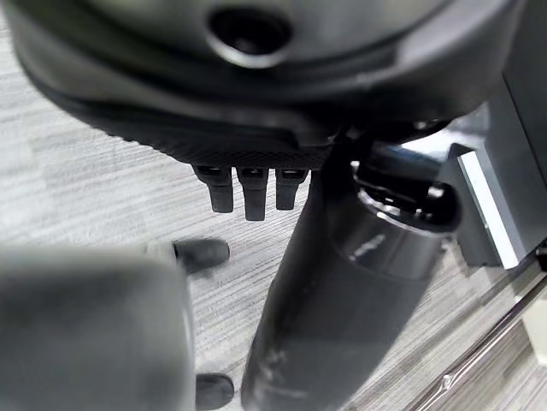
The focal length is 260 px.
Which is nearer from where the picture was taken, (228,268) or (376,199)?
(376,199)

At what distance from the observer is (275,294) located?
3.89 inches

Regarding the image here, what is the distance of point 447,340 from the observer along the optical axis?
72.3 centimetres

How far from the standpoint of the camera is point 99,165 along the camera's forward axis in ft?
1.745

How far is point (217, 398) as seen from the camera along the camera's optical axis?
19.91 inches

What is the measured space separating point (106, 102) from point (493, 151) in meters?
0.969

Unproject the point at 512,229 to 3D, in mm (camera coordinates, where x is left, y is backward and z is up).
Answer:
(-671, -772, -39)

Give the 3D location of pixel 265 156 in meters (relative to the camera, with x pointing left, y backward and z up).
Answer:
(0.006, -0.077, 0.018)

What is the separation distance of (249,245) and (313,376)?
20.36 inches

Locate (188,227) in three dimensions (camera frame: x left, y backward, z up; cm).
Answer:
(21.2, -56.2, -2.5)

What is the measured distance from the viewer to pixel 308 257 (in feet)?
0.259

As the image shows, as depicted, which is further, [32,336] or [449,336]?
[449,336]

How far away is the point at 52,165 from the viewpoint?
50.7 centimetres

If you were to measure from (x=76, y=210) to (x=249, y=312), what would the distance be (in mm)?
404

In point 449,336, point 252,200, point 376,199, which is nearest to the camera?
point 376,199

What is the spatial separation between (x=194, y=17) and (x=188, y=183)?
571 mm

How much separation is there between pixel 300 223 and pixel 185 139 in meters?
0.043

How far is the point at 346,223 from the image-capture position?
6.7 cm

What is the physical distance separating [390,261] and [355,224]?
1.2cm

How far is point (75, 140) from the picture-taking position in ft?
1.722

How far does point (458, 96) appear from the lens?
0.056 meters

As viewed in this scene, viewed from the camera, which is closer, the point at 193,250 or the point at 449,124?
the point at 449,124

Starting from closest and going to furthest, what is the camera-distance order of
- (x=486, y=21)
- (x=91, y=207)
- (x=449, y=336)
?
(x=486, y=21) < (x=91, y=207) < (x=449, y=336)
